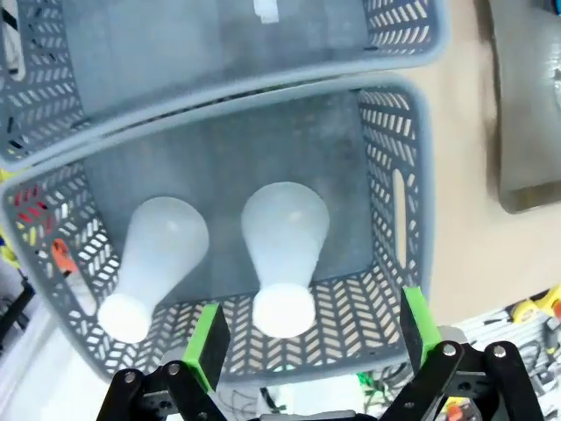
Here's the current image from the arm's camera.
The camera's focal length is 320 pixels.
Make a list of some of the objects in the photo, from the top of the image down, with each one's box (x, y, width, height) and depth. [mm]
- gray plastic basket: [0, 0, 449, 170]; 248 mm
- gray metal tray: [486, 0, 75, 213]; 227 mm
- gray plastic basket: [0, 75, 433, 309]; 286 mm
- white plastic bottle: [242, 182, 88, 156]; 250 mm
- white plastic bottle: [98, 197, 111, 146]; 261 mm

